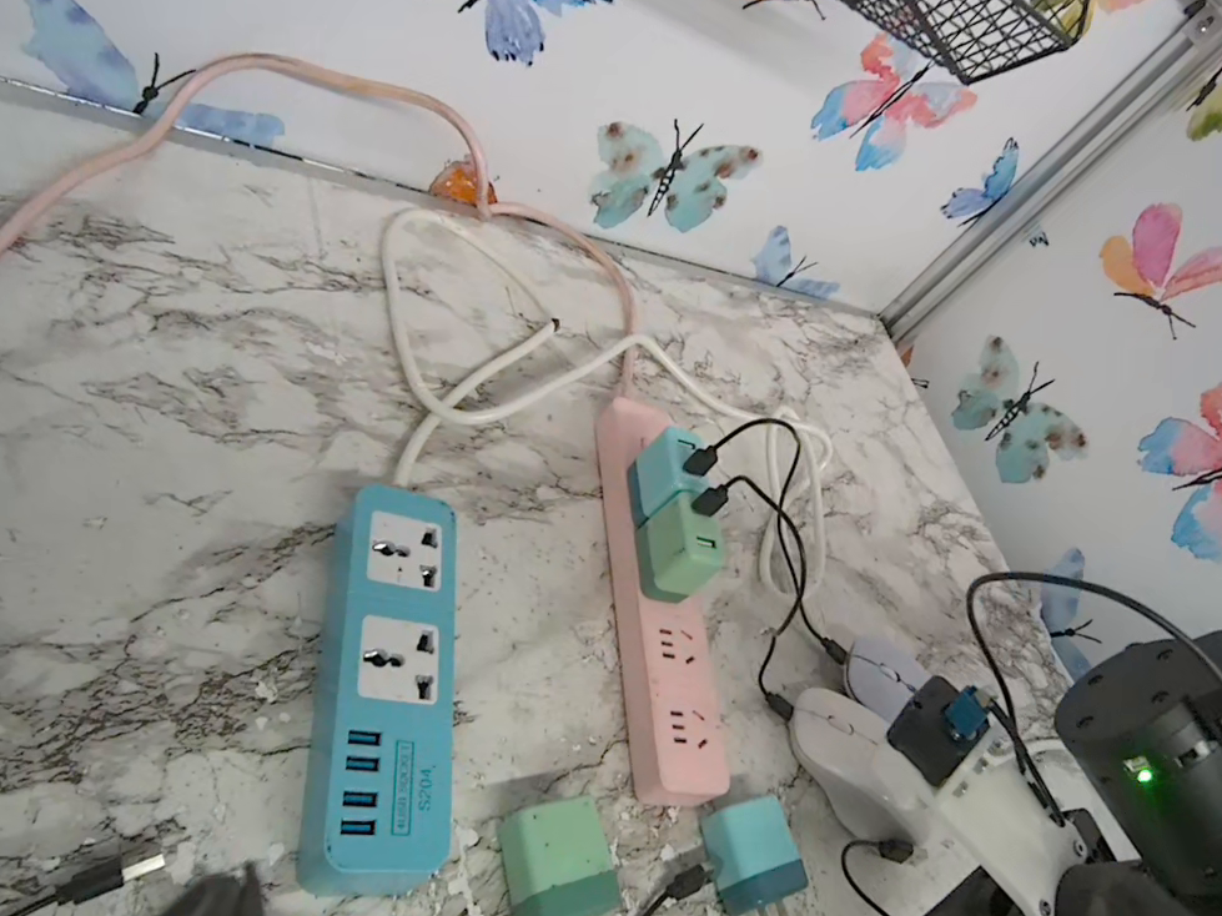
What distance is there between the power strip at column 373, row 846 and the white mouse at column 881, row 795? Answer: ~0.298 m.
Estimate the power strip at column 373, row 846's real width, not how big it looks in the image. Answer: ~0.054 m.
